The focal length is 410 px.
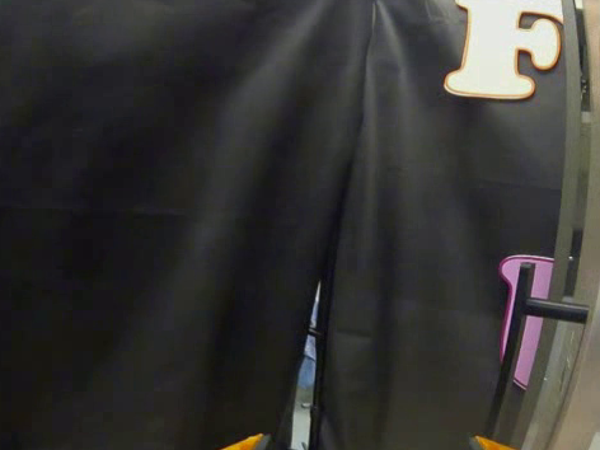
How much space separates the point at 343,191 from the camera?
0.76 meters

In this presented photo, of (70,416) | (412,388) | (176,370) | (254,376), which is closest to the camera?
(70,416)

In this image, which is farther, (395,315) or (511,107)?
(395,315)

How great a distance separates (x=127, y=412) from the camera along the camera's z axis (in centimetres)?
43.7

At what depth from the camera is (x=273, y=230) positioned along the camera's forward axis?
650mm

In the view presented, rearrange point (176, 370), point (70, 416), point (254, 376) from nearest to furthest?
point (70, 416), point (176, 370), point (254, 376)

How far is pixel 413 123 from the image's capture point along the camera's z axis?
76.7cm

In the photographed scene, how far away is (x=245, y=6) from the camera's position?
22.24 inches

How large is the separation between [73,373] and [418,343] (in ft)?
1.99

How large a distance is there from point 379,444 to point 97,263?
2.342 ft

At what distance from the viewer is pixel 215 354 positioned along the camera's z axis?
555 mm

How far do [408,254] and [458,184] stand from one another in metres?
0.18

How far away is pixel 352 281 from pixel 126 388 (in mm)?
465

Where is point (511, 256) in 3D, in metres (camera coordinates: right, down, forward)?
(0.370, 0.057, 0.643)

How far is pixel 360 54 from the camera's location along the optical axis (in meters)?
0.80

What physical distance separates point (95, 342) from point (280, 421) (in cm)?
42.8

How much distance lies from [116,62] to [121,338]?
0.37 metres

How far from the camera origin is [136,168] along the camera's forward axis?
46.6cm

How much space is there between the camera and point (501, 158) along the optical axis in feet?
2.17

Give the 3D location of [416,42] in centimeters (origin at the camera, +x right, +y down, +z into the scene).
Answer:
(23.2, -46.3, 78.7)

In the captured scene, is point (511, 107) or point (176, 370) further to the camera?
point (511, 107)

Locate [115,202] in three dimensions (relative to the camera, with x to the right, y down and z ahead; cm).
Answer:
(-22.1, -3.4, 44.8)

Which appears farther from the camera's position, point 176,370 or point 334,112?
point 334,112
